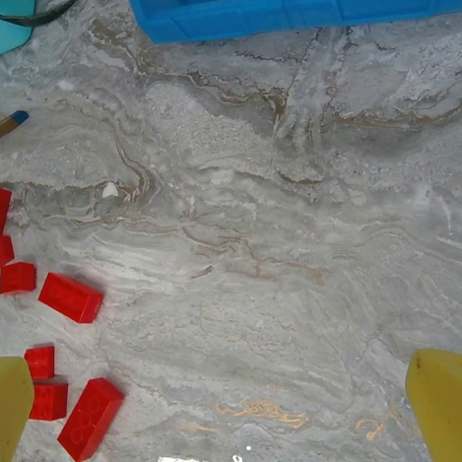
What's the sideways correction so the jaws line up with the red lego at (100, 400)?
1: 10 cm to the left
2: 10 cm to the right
1
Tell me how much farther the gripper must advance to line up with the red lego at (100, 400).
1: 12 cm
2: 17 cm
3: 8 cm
2
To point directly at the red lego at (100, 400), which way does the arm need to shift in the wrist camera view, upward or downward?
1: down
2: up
1
